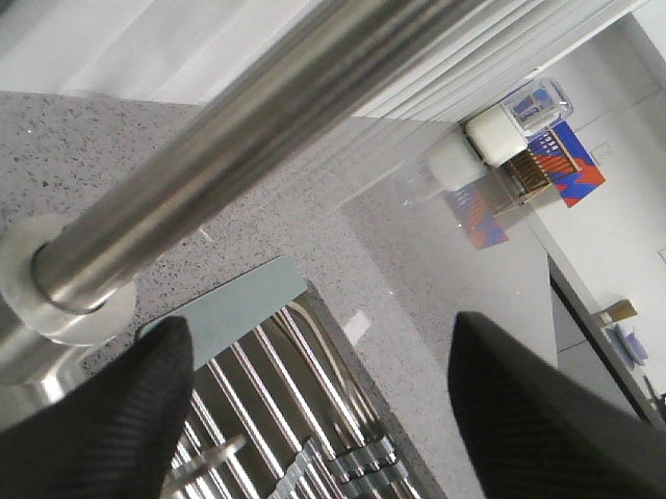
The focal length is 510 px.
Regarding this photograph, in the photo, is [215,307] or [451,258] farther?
[451,258]

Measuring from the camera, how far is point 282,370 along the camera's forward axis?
393 millimetres

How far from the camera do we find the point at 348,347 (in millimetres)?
448

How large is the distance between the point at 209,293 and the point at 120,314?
183 mm

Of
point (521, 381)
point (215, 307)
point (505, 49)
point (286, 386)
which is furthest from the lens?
point (505, 49)

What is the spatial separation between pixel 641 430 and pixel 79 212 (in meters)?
0.281

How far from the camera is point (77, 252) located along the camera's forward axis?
129mm

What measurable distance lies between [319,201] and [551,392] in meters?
0.489

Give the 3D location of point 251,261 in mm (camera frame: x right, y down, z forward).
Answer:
(-54, 26, 399)

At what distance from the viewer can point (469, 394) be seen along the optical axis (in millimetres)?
105

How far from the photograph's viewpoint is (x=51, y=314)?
0.445 feet

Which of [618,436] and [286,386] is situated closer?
[618,436]

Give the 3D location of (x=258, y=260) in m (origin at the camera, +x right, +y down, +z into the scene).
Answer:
(-0.049, 0.026, 0.407)

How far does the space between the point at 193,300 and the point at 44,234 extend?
0.178 m

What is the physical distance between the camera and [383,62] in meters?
0.099

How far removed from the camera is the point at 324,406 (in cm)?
42.0

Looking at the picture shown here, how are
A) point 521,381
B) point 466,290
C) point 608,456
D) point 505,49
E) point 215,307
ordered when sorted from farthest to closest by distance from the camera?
point 505,49 → point 466,290 → point 215,307 → point 521,381 → point 608,456

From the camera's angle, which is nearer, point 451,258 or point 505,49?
point 451,258

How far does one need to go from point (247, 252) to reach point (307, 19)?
12.18 inches

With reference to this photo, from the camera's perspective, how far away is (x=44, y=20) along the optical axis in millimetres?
239

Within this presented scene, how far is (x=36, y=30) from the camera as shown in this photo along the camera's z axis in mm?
243

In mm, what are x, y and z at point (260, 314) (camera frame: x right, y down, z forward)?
(-43, 63, 369)

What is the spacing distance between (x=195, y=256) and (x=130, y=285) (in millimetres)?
187
